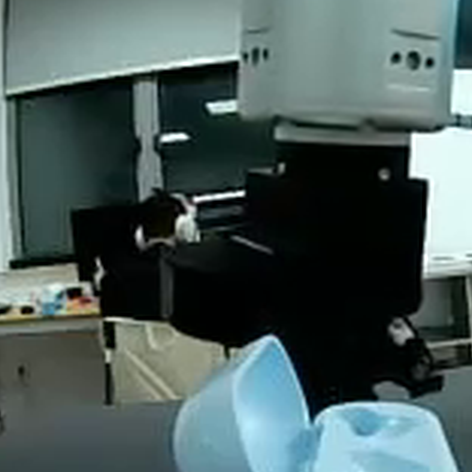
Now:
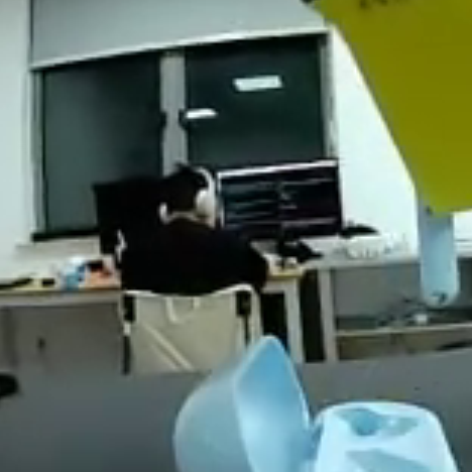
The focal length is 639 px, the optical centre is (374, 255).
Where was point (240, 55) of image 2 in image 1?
[212, 80]
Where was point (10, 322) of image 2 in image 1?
out of view
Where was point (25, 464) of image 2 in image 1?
out of view
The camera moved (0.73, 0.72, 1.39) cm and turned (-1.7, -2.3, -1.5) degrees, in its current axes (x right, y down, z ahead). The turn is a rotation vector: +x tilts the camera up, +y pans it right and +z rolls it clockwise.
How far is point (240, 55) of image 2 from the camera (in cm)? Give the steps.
Same point in image 1: (212, 80)
Lens distortion: too large to triangulate
Depth ≈ 298.8 cm
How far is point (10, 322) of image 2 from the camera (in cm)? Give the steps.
Same point in image 1: out of view, so can't triangulate
Depth ≈ 268.9 cm
